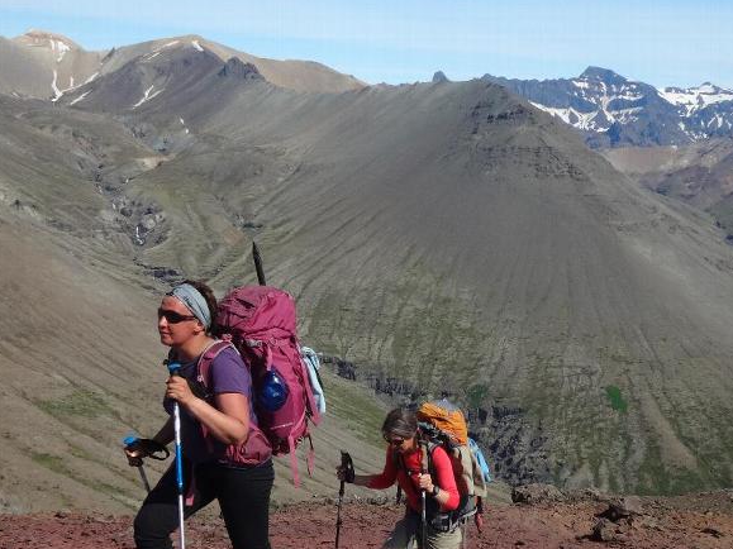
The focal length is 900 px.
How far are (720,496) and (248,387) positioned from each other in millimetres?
18223

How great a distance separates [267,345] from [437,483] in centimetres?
275

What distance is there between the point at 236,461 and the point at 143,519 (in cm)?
110

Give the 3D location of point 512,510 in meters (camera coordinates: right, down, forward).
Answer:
(2.82, 4.59, 16.86)

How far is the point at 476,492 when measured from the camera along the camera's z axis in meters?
9.94

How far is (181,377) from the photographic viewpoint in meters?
7.80

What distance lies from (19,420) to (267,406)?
246 feet

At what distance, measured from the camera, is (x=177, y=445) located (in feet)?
26.9

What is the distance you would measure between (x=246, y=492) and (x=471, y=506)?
3184 mm

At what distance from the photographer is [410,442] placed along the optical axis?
31.6 ft

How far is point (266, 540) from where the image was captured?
8.30m

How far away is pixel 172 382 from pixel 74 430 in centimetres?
7805

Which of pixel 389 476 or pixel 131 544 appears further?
pixel 131 544

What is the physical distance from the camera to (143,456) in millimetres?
8807

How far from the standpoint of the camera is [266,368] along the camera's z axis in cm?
799

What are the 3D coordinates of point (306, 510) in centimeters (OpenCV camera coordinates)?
(-115, 463, 1728)

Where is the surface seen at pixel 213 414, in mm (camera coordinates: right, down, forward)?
(-1241, 1158, 7374)

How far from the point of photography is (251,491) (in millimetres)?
7931

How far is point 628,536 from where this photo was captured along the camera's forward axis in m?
15.4
